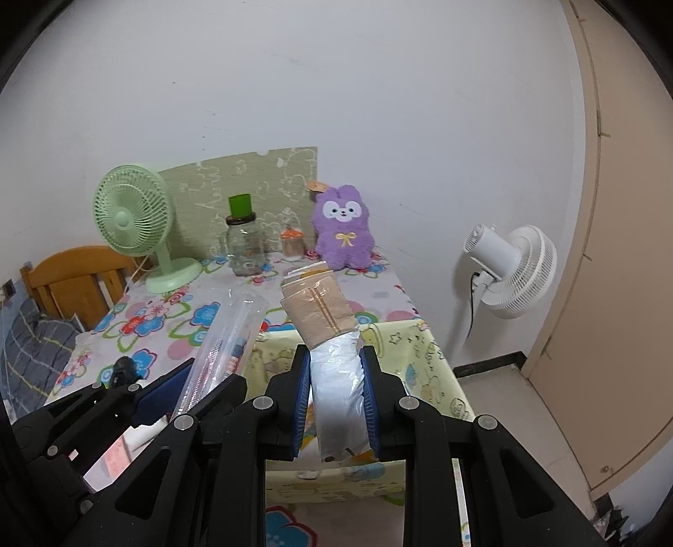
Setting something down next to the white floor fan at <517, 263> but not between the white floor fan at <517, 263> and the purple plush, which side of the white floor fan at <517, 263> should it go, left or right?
right
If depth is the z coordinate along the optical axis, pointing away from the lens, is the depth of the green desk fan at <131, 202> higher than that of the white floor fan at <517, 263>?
no
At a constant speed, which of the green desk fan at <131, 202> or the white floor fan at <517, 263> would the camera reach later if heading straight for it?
the white floor fan
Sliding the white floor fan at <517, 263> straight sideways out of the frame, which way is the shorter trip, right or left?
right
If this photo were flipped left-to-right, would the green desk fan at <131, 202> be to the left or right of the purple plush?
right
